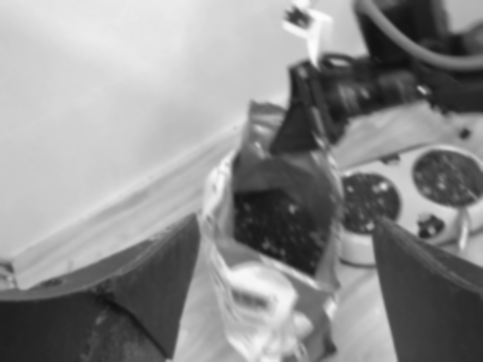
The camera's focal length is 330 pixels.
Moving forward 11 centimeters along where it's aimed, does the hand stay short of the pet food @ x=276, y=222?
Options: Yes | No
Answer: Yes
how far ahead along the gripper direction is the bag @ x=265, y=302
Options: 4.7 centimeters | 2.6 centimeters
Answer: 2.6 centimeters
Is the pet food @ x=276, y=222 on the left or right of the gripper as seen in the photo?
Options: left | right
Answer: left
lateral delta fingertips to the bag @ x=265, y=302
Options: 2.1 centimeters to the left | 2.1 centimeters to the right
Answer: 2.1 centimeters to the left
